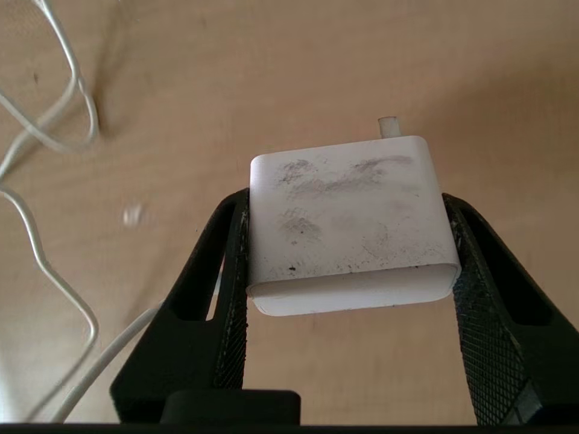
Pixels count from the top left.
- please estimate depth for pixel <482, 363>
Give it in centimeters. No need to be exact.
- around 9 centimeters
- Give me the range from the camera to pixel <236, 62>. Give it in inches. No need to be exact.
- around 7 inches
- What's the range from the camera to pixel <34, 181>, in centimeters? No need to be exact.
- around 20 centimeters
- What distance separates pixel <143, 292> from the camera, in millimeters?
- around 191 millimeters
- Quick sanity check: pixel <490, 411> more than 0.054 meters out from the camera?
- yes
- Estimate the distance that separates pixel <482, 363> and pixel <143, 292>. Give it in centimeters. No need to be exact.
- around 15 centimeters
